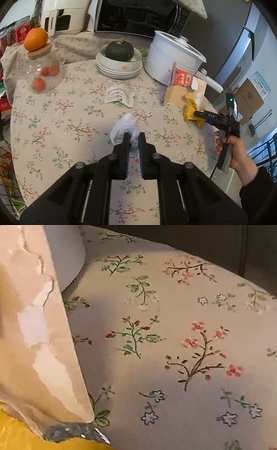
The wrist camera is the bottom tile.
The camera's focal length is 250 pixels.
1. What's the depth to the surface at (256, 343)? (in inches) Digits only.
6.7
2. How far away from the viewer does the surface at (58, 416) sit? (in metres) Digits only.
0.126
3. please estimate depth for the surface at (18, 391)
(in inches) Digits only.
5.1
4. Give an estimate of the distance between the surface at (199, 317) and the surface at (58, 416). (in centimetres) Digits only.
12.7
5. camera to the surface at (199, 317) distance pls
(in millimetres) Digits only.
192
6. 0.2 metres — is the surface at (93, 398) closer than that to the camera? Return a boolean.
True
